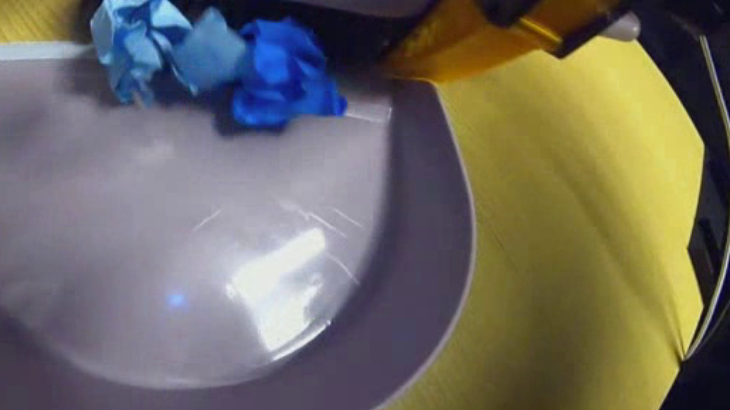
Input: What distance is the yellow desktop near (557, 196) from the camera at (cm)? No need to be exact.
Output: Approximately 26cm.
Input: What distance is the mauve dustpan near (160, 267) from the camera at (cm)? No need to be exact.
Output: Approximately 13cm.
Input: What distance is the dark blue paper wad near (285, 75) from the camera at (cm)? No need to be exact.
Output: Approximately 14cm.
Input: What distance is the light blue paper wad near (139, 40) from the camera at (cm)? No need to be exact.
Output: Approximately 12cm.
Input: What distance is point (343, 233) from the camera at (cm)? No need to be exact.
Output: Approximately 16cm.
